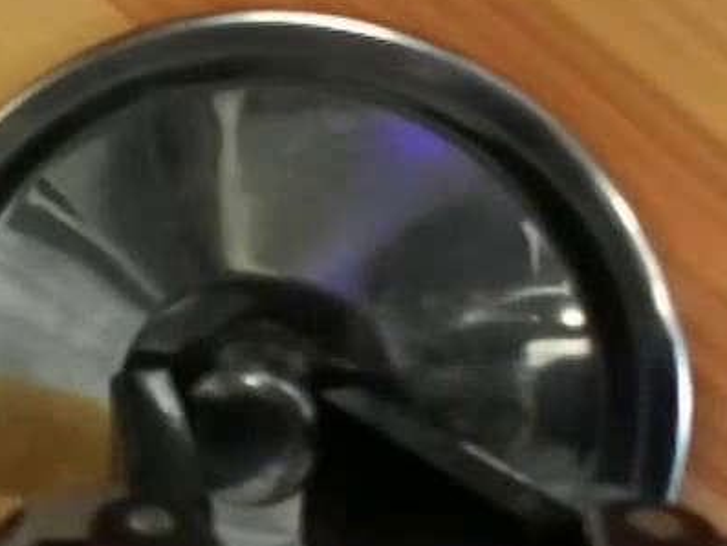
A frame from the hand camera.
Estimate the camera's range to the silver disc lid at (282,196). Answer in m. 0.171 m
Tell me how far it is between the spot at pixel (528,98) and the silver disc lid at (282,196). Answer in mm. 31 mm
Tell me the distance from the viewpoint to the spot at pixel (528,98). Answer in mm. 167 mm
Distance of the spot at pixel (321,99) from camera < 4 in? Nope
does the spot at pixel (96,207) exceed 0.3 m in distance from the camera Nope
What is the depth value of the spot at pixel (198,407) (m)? 0.164 m
